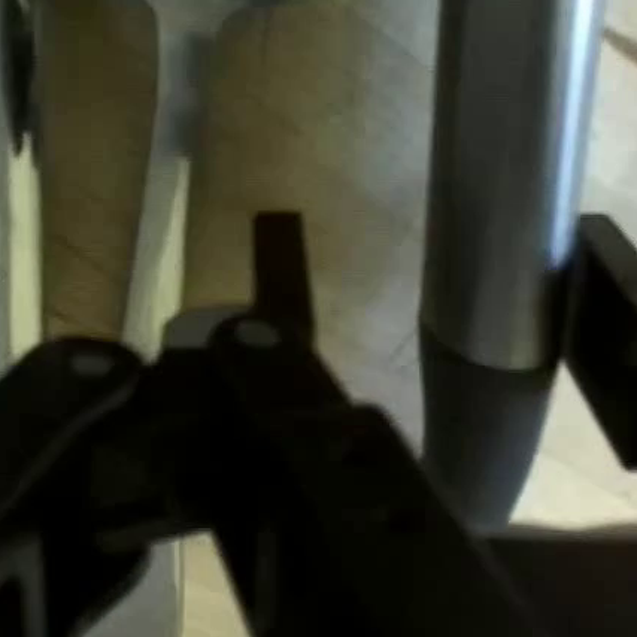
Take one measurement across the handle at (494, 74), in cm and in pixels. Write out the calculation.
Actual span ≈ 2.0 cm
Endpoints: (438, 71), (594, 80)
Span in the image = √((594 - 438)² + (80 - 71)²) = 156 px
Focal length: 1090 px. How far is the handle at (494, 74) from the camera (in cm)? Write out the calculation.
Distance from the camera = focal length · actual span / span in the image = 1090 · 2.0 / 156 = 14.0 cm
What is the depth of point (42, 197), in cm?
17.4
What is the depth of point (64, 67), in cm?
16.4
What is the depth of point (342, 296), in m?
0.186
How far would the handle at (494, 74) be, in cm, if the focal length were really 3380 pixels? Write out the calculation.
Distance from the camera = focal length · actual span / span in the image = 3380 · 2.0 / 156 = 43.3 cm
